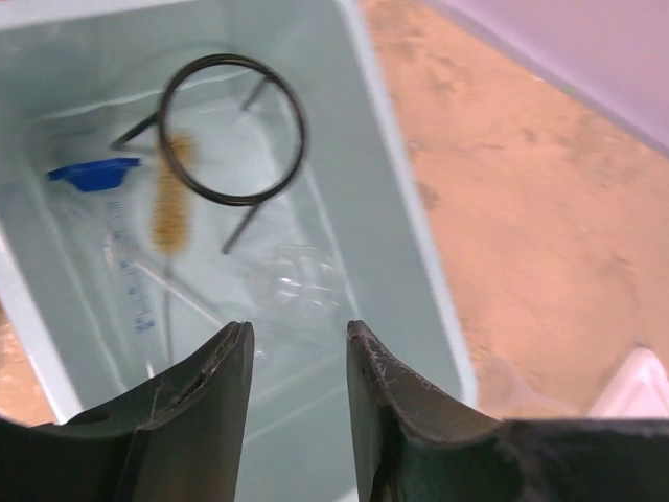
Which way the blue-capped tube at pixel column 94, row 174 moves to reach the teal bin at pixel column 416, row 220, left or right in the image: right.
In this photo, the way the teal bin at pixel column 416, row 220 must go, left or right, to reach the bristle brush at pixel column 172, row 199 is left.
